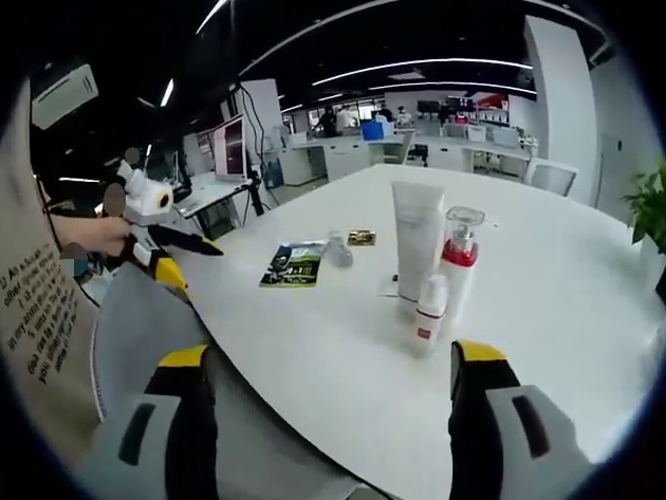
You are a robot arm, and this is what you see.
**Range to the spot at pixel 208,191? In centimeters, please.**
About 73.5 centimeters.

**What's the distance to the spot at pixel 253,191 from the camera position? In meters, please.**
Looks like 0.887 meters.

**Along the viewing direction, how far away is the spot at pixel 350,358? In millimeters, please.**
Its depth is about 263 millimeters.

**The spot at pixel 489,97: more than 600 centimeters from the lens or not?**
No

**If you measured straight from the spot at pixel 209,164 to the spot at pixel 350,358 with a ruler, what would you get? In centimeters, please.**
Approximately 496.9 centimeters.

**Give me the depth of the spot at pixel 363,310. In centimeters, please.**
33.3 centimeters from the camera.

